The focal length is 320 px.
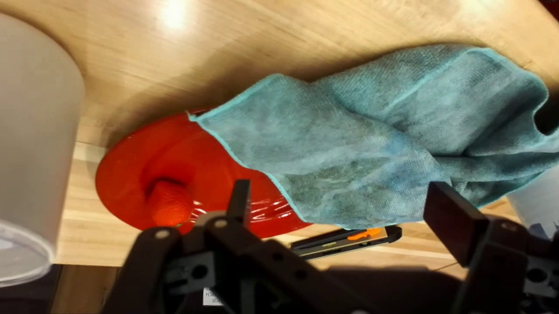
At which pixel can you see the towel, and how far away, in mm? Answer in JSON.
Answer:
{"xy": [349, 144], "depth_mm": 232}

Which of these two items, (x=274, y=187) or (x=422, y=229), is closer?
(x=274, y=187)

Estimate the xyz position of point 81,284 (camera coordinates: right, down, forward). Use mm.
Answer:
(-1382, 888, 2232)

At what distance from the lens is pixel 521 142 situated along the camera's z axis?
269 mm

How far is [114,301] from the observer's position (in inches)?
3.11

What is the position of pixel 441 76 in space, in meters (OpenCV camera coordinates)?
(0.123, -0.063, 0.245)

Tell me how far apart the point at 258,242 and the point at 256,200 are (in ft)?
0.940

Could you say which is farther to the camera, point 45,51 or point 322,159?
point 322,159

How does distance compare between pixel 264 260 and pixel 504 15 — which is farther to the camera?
pixel 504 15

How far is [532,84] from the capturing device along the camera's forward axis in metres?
0.265

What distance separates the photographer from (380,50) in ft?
0.737

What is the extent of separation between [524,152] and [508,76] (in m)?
0.105

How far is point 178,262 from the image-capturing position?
0.105 metres

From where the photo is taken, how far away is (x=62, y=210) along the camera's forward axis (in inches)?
6.24

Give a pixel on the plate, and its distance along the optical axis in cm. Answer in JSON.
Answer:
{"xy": [205, 161], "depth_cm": 30.2}

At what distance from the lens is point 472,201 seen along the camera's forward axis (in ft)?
1.297

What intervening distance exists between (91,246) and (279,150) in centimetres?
36.1

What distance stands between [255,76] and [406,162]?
15.1 centimetres

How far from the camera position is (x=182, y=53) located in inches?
8.15
